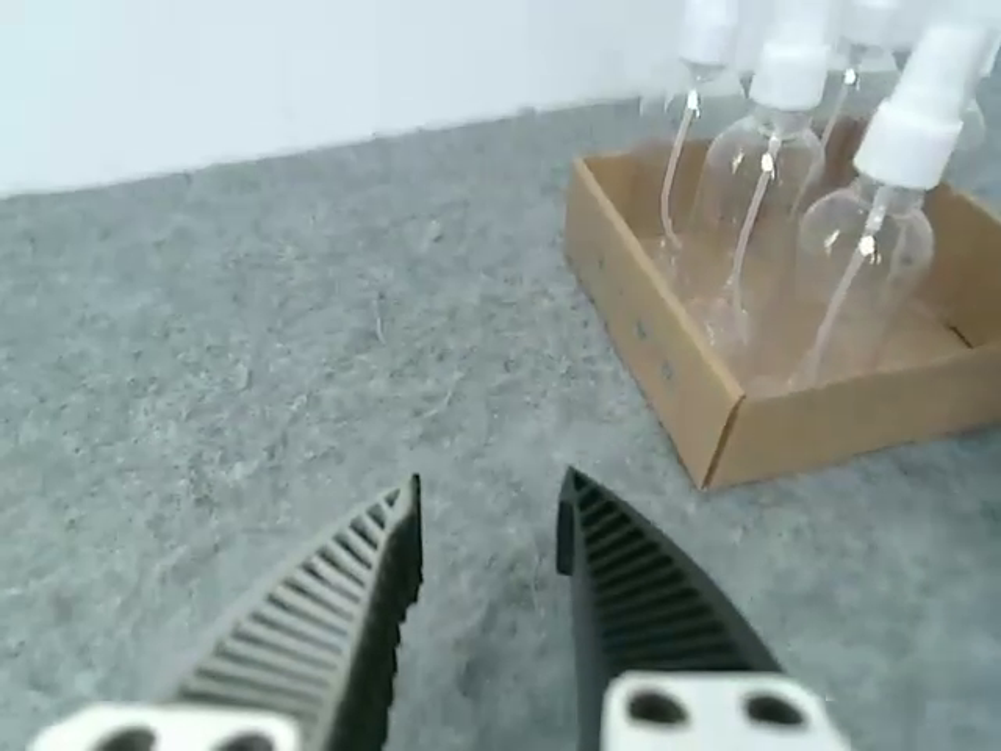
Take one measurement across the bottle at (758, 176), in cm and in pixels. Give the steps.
Real span ~ 4.1 cm
Endpoints: (705, 158), (810, 195)
Span in the image = sqrt((810 - 705)**2 + (195 - 158)**2) = 111 px
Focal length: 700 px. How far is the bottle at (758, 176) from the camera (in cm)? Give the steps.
Depth = focal length * real span / span in the image = 700 * 4.1 / 111 = 25.9 cm
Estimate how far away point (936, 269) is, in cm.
34.1
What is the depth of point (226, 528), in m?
0.27
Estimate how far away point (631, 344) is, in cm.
31.5
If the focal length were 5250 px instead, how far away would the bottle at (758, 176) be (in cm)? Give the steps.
Depth = focal length * real span / span in the image = 5250 * 4.1 / 111 = 193.9 cm
